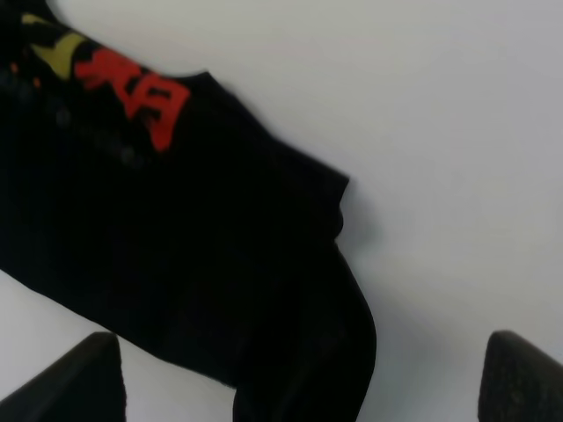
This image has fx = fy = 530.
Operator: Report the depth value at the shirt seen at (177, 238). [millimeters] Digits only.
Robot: 302
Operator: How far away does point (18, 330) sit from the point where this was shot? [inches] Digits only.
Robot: 12.6
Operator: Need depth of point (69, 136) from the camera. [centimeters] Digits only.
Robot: 29.8
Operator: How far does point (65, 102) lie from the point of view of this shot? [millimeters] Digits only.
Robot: 296
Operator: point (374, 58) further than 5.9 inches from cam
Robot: Yes
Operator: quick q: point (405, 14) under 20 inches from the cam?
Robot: Yes
